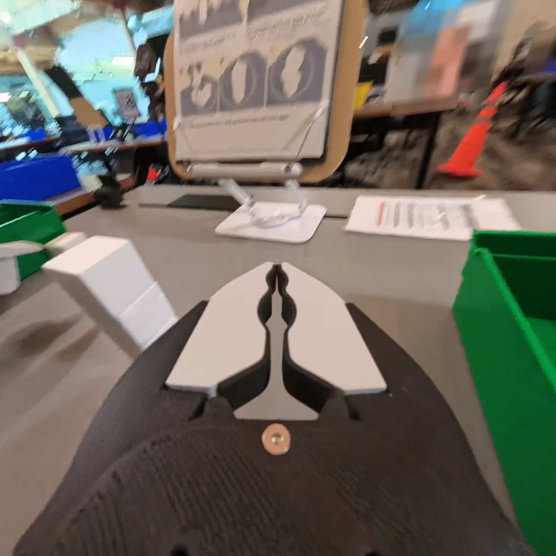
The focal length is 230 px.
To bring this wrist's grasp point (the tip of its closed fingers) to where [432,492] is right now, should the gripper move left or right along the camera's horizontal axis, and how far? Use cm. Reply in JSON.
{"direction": "right", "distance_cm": 2.9}

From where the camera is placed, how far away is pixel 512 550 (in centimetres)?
4.0

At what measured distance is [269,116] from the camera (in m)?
0.352

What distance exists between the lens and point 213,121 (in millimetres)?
393

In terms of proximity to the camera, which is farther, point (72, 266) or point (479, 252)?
point (479, 252)

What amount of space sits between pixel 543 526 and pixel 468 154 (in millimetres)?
3047

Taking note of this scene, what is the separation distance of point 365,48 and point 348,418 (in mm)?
6306

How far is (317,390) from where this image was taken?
6.8 cm

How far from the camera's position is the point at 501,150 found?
2920 millimetres

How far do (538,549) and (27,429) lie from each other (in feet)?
1.362

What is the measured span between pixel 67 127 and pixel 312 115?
19.726 feet

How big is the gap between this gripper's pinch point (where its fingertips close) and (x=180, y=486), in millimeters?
114

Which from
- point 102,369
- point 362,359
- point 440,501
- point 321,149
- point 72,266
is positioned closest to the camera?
point 440,501

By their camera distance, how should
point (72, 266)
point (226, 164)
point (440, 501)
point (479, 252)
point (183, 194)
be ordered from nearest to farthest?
point (440, 501)
point (72, 266)
point (479, 252)
point (226, 164)
point (183, 194)

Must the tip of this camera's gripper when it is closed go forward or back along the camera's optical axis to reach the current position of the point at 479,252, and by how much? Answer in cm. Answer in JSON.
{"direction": "forward", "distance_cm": 6.9}

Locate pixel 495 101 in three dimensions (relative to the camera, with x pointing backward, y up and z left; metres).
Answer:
(-2.081, 1.575, -1.941)

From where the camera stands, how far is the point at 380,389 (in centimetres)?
6.5

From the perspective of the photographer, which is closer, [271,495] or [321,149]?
[271,495]

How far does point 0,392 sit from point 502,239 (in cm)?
57.5

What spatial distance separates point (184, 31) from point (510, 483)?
26.30 inches

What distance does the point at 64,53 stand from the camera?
497.4cm

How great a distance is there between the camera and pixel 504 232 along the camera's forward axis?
0.748ft

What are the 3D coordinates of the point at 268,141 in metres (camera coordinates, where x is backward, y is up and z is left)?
(-0.361, 0.212, 0.015)

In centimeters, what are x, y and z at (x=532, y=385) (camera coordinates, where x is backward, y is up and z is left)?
(-14.0, -6.4, -15.2)

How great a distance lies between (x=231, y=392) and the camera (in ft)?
0.219

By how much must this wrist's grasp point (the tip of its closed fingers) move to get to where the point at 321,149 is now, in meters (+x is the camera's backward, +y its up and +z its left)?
(-0.188, 0.177, -0.063)

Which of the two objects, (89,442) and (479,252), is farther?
(479,252)
